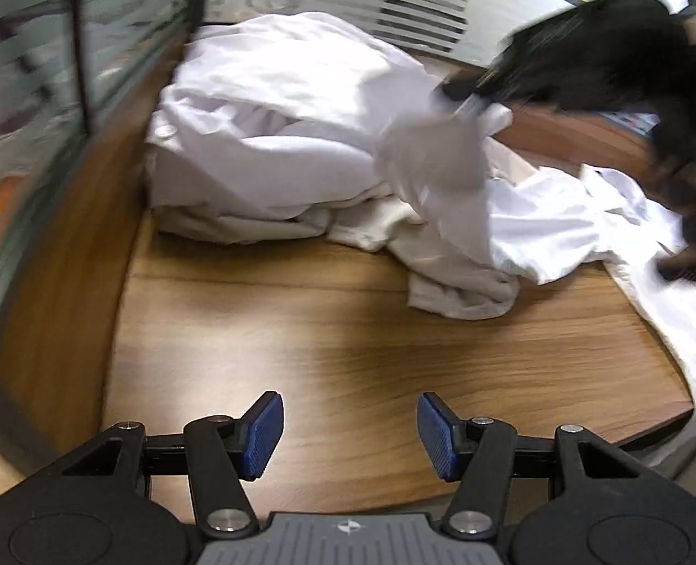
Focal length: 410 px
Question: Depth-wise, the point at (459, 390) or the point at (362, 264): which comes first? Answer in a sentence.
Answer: Between the point at (459, 390) and the point at (362, 264), the one closer to the camera is the point at (459, 390).

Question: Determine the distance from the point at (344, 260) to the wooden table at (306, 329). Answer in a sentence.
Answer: The point at (344, 260) and the wooden table at (306, 329) sit about 9.4 cm from each other.

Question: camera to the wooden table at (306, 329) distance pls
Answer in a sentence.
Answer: The distance from the camera to the wooden table at (306, 329) comes out to 32.8 cm.

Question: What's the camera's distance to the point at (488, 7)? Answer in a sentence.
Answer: The camera sees the point at (488, 7) at a depth of 58.9 cm.

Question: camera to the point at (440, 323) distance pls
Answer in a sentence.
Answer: The point at (440, 323) lies at roughly 36.3 cm from the camera.

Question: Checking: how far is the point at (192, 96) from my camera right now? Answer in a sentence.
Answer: In this image, the depth of the point at (192, 96) is roughly 32.4 cm.

